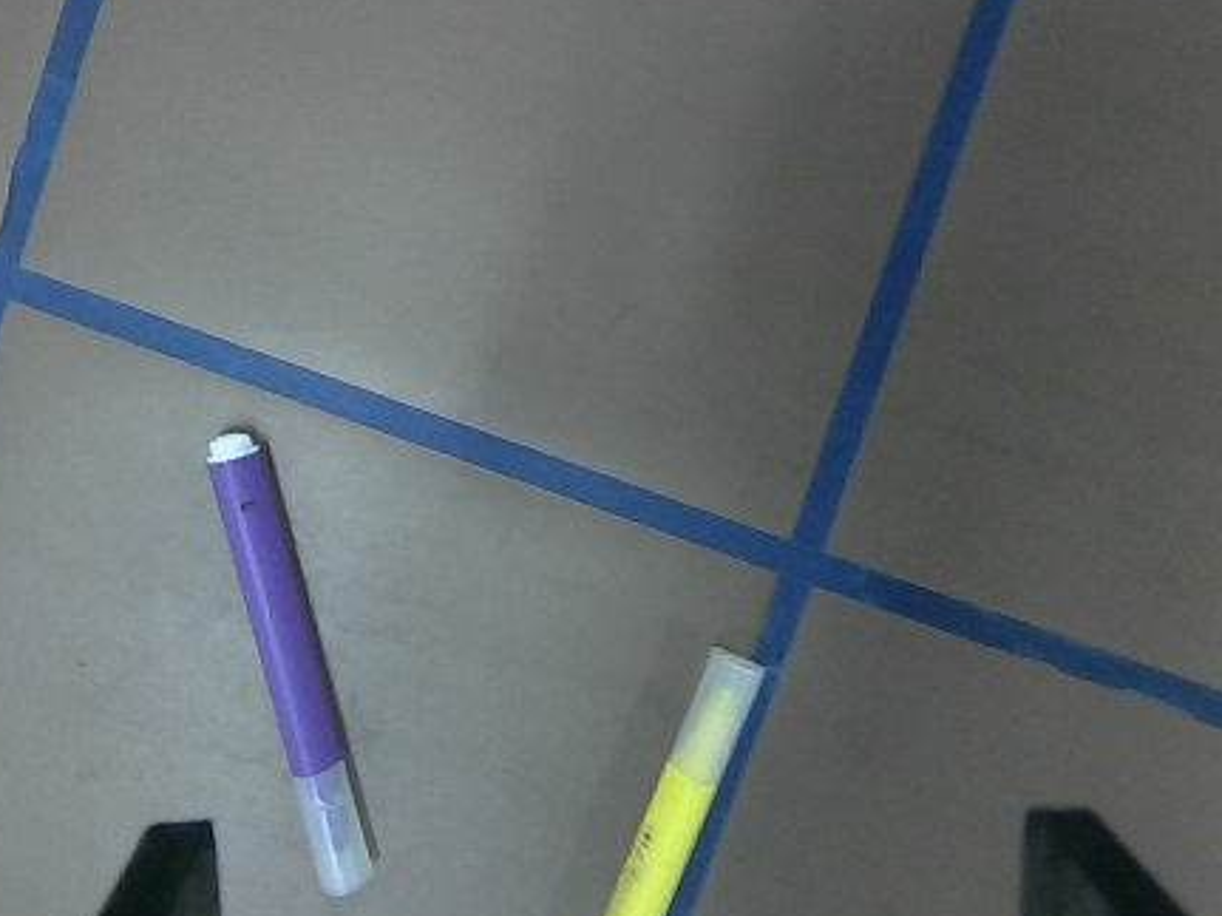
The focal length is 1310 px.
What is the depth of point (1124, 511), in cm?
37.2
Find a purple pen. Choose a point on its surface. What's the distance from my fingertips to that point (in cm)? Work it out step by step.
Where the fingertips would meet: pixel (611, 845), depth ≈ 16.0 cm
Purple pen: pixel (239, 469), depth ≈ 36.3 cm
Ahead = object depth - fingertip depth = 36.3 - 16.0 = 20.3 cm
Right of the fingertips ≈ -8.7 cm
Down from the fingertips ≈ -3.1 cm
Straight-line distance = √(ahead² + right² + down²) = √(20.3² + (-8.7)² + (-3.1)²) = 22.3 cm
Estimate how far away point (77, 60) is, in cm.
36.8
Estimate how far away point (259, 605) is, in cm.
36.9
